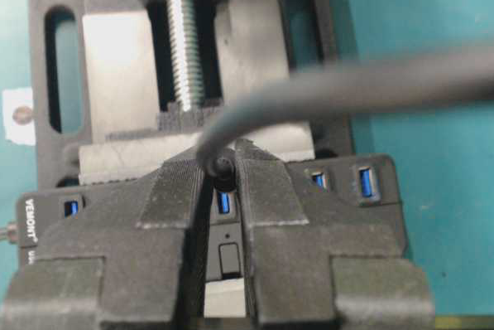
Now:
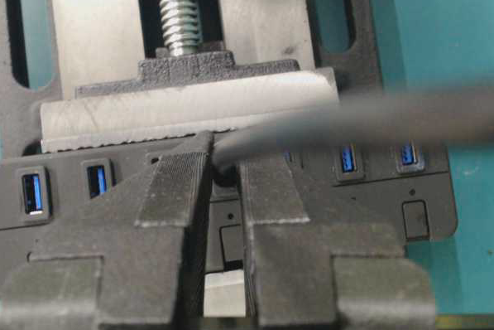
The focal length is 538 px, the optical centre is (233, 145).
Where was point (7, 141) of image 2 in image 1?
[43, 177]
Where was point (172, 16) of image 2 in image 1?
[182, 80]
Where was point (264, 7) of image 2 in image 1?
[255, 72]
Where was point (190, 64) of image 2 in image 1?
[197, 116]
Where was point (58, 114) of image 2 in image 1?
[93, 154]
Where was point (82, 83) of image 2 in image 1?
[110, 130]
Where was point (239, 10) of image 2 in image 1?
[235, 74]
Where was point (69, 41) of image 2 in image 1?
[99, 97]
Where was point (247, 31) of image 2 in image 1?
[241, 91]
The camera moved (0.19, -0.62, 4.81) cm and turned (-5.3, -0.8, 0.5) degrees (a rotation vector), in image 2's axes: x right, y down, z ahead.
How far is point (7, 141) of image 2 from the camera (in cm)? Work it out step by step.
Same point in image 1: (43, 177)
Lens distortion: small
With the camera's turn undone = (43, 177) rotated by (5.3, 0.8, -0.5) degrees = (52, 129)
Disparity in x = 52 - 7 = 45 px
Pixels from centre = 52 - 233 = -181 px
Depth = (focal length * move right - pixels from centre * move ahead) / disparity = (538 * 0.19 - (-181) * 4.81) / 45 = (102.22 - (-870.61)) / 45 = 972.83 / 45 = 21.6 cm
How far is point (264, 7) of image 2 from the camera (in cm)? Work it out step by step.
Same point in image 1: (255, 72)
Lens distortion: small
With the camera's turn undone = (255, 72) rotated by (5.3, 0.8, -0.5) degrees = (262, 20)
Disparity in y = 20 - 7 = 13 px
Pixels from centre = 20 - 145 = -125 px
Depth = (focal length * move down - pixels from centre * move ahead) / disparity = (538 * (-0.62) - (-125) * 4.81) / 13 = (-333.56 - (-601.25)) / 13 = 267.69 / 13 = 20.6 cm
